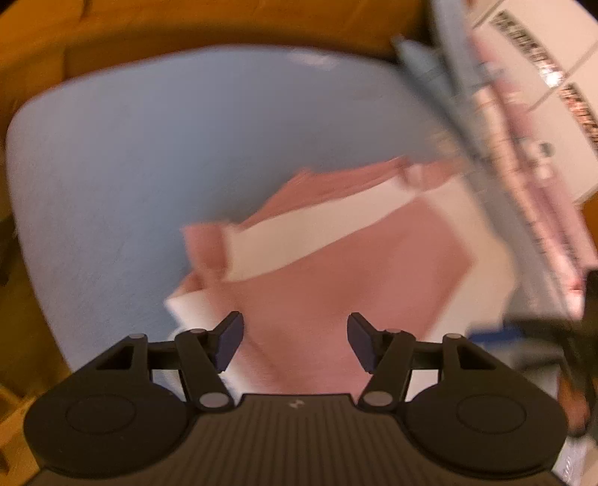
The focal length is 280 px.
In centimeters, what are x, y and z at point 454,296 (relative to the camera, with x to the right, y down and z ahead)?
(17.7, 4.9, 27.3)

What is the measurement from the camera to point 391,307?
0.728ft

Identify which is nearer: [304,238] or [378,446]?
[378,446]

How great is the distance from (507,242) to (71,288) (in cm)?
68.7

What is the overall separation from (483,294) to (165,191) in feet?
1.25

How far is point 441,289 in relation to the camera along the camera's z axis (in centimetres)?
26.6

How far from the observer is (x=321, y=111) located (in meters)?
0.32

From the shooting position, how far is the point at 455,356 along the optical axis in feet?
0.24

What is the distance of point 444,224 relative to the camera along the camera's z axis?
0.33 m

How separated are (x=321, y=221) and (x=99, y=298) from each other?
0.17m

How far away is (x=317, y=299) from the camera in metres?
0.20

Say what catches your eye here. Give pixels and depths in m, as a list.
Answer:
- orange-brown sofa (186, 26): 0.240 m
- light blue table (149, 156): 0.182 m
- pink-and-white garment (336, 268): 0.215 m

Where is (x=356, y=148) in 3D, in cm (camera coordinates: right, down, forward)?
(7.4, -12.7, 31.8)

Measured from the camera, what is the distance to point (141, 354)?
74 millimetres

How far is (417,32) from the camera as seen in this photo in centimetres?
57.6

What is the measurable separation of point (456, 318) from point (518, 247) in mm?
448

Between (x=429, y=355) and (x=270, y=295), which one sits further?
(x=270, y=295)
